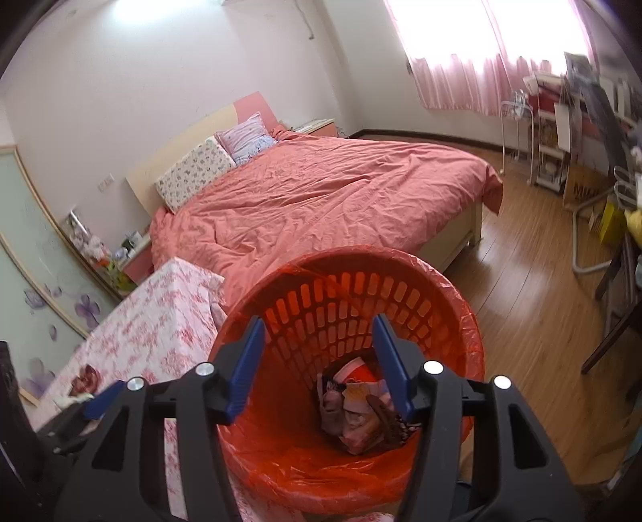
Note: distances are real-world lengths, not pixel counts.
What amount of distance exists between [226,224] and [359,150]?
79.5 centimetres

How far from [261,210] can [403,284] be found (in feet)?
3.194

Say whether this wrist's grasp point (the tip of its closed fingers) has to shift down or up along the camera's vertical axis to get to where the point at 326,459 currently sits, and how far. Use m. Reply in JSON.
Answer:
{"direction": "down", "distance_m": 0.205}

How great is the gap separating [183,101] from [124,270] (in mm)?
1588

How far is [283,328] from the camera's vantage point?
0.340 m

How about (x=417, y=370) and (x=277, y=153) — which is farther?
(x=277, y=153)

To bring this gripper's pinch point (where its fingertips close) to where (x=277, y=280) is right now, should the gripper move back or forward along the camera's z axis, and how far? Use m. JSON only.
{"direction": "forward", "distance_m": 0.179}

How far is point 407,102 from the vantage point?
206.5 cm

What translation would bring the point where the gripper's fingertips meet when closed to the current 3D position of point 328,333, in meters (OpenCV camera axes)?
(0.014, 0.079, 0.259)

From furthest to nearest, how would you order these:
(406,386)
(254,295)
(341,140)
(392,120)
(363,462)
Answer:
(392,120)
(341,140)
(254,295)
(363,462)
(406,386)

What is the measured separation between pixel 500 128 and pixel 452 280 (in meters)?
1.624

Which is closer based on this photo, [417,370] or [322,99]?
[417,370]

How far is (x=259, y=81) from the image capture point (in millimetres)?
1953

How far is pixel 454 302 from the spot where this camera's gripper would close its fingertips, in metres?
0.137

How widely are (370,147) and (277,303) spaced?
3.764ft

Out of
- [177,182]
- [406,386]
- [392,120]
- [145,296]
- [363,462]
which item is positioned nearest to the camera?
[406,386]

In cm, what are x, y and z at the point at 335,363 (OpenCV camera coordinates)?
(2.9, 18.4, 42.5)

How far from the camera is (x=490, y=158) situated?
5.283 feet

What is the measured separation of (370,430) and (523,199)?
5.442ft

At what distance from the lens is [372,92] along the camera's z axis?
7.525 feet

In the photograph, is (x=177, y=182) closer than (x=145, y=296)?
No

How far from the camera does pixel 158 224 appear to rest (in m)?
1.602

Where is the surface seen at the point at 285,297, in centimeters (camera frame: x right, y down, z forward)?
(-4.6, 4.7, 32.5)

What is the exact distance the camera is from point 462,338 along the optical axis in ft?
0.572

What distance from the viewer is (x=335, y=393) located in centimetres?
36.3

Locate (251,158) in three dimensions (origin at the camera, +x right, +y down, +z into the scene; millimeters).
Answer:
(-570, -877, 1901)

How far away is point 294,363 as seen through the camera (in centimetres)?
36.4
